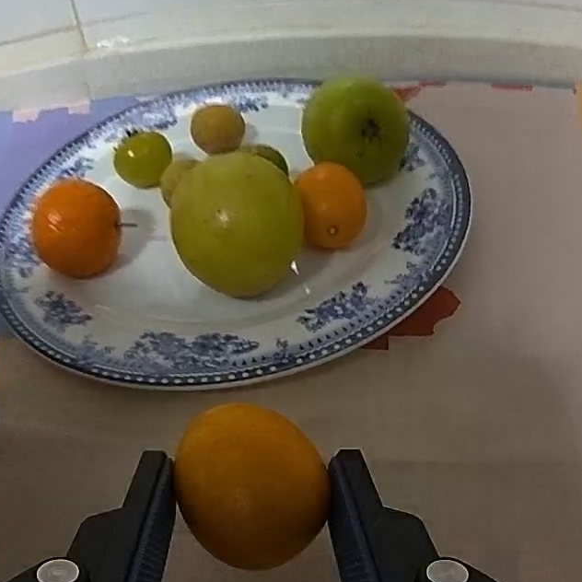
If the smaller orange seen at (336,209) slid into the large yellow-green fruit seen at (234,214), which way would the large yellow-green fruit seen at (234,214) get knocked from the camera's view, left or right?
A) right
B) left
B
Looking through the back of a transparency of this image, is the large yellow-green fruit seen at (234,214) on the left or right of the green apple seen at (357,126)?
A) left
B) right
B
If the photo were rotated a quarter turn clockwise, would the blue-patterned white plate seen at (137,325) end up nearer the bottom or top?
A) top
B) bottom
A
